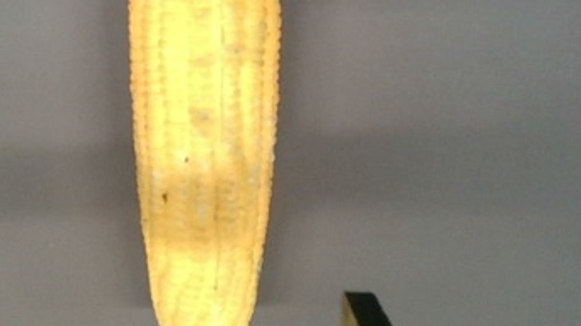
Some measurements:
Gripper needs to go left or right to reach the corn located at (x=205, y=141)? Right
What advance is still needed to bring the fingertips level with the corn located at (x=205, y=141) in centimeters? Roughly 5.1 cm
